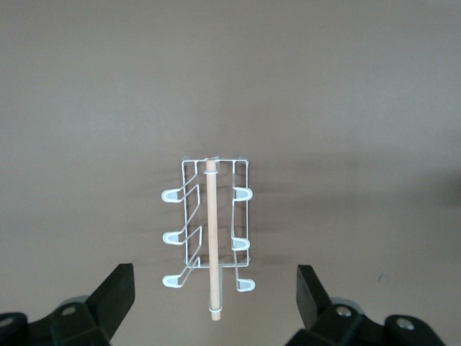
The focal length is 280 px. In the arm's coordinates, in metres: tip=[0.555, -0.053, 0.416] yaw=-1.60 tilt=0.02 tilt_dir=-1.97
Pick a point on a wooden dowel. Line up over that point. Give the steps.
Wooden dowel: pixel (212, 203)
Spot straight below the gripper: (224, 187)
Offset right in the image ≈ -0.015 m
Offset up in the image ≈ 0.001 m
Image right, in the arm's axes = (cos(yaw), sin(yaw)) = (cos(-1.60), sin(-1.60)) = (-0.029, -1.000)
Image up, in the arm's axes = (-sin(yaw), cos(yaw)) = (1.000, -0.029)
Move = offset right × image right + offset up × image up = -0.015 × (-0.029, -1.000) + 0.001 × (1.000, -0.029) = (0.001, 0.015) m
Target = tip + move = (0.555, -0.053) + (0.001, 0.015) = (0.556, -0.038) m
Length of the move = √(0.001² + 0.015²) = 0.015 m
Lined up to begin with (within 0.02 m)? 0.015 < 0.02, so yes
